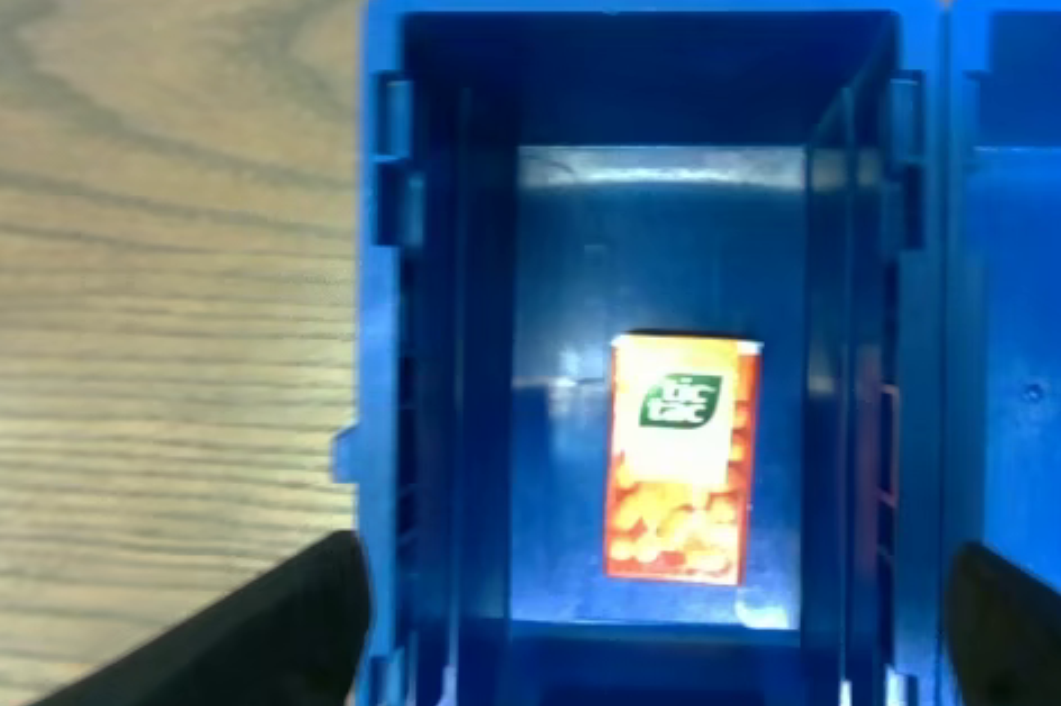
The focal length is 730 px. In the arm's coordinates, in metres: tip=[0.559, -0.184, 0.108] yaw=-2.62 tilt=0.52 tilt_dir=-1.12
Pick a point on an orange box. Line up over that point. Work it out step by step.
Orange box: at (684, 376)
Going straight down, the gripper lands at: (648, 492)
Gap right in the picture ≈ 0.008 m
Gap up in the picture ≈ 0.026 m
Picture right, in the arm's axes = (cos(yaw), sin(yaw)) = (cos(-2.62), sin(-2.62)) = (-0.867, -0.498)
Picture up, in the arm's axes = (-sin(yaw), cos(yaw)) = (0.498, -0.867)
Move = gap right * picture right + gap up * picture up = 0.008 * (-0.867, -0.498) + 0.026 * (0.498, -0.867) = (0.006, -0.027) m
New position = tip + move = (0.559, -0.184) + (0.006, -0.027) = (0.565, -0.211) m
Distance to move = sqrt(0.006^2 + (-0.027)^2) = 0.028 m
Already lined up (within 0.02 m)? 0.028 >= 0.02, so no
